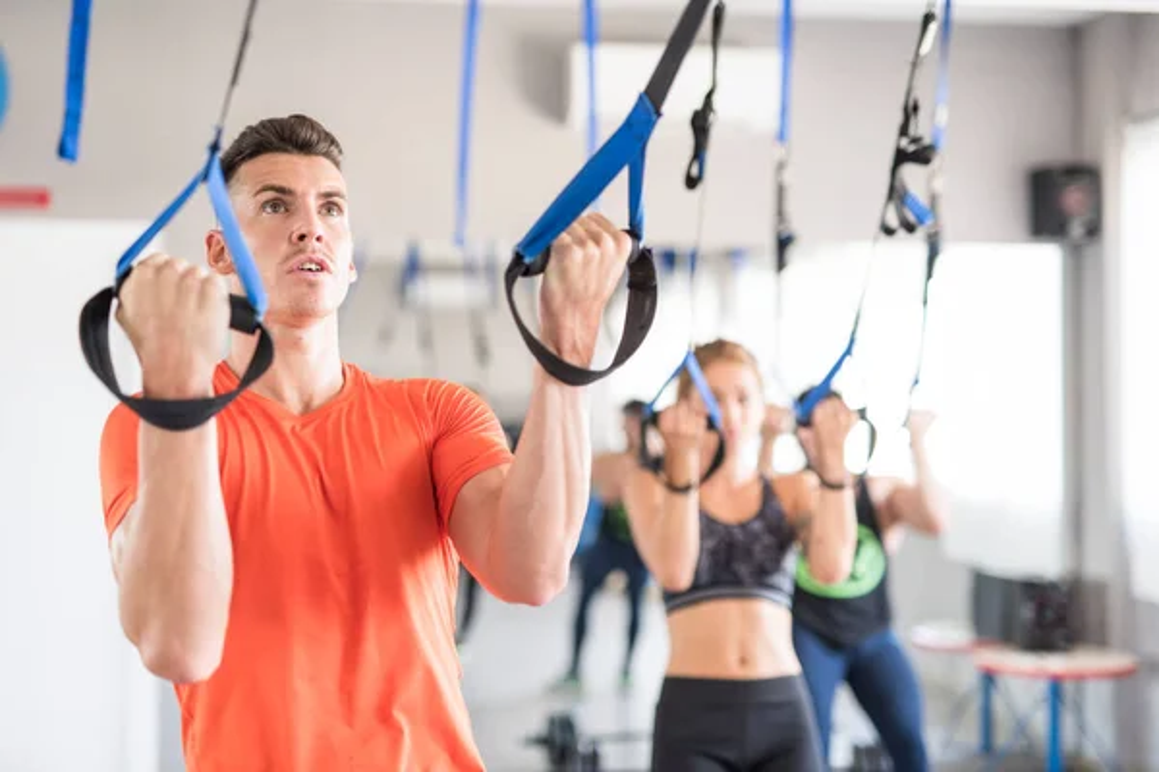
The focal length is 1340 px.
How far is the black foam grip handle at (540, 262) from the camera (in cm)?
127.3
